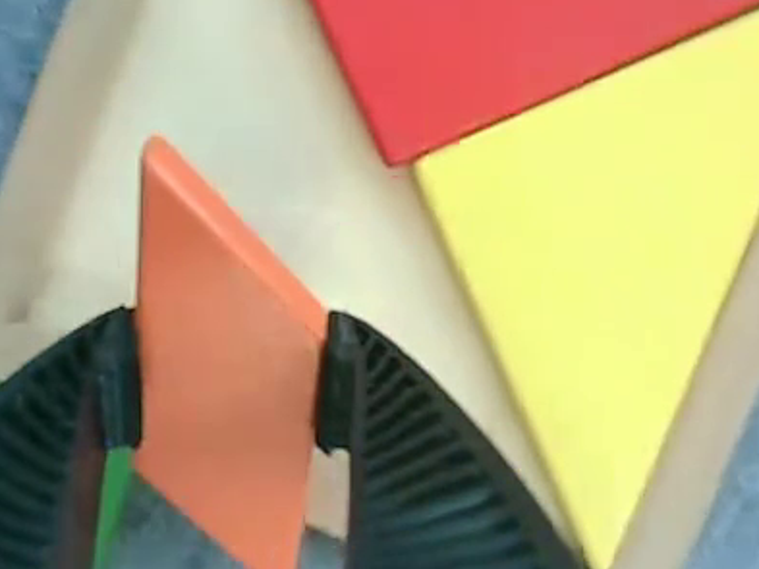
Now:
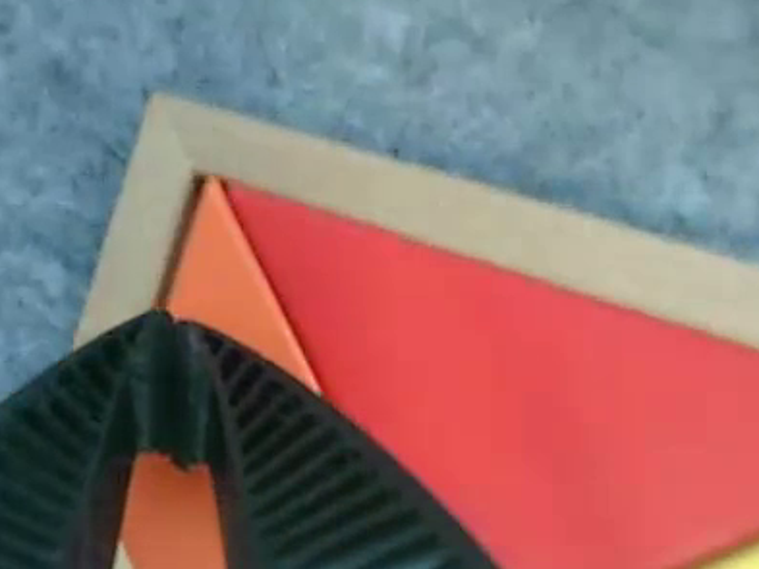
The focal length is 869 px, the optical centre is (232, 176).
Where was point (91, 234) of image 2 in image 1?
out of view
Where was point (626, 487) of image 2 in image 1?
[583, 5]
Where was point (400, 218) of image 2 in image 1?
out of view
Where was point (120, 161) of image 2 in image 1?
out of view
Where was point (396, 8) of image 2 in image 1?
out of view
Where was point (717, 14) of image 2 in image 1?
out of view
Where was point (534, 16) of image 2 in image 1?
out of view
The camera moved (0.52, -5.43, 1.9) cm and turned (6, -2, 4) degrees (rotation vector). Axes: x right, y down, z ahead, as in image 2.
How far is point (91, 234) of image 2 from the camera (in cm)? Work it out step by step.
Same point in image 1: out of view, so can't triangulate
Depth: about 13.7 cm
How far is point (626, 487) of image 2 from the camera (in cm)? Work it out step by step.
Same point in image 1: (583, 5)
Lens distortion: small
Without the rotation = (583, 5) rotated by (-6, 2, -4) degrees = (603, 71)
Disparity in y = 71 - 487 = -416 px
Pixels from centre = 71 - 176 = -105 px
Depth = (focal length * move down - pixels from centre * move ahead) / disparity = (869 * (-5.43) - (-105) * 1.9) / (-416) = (-4718.67 - (-199.5)) / (-416) = -4519.17 / (-416) = 10.9 cm
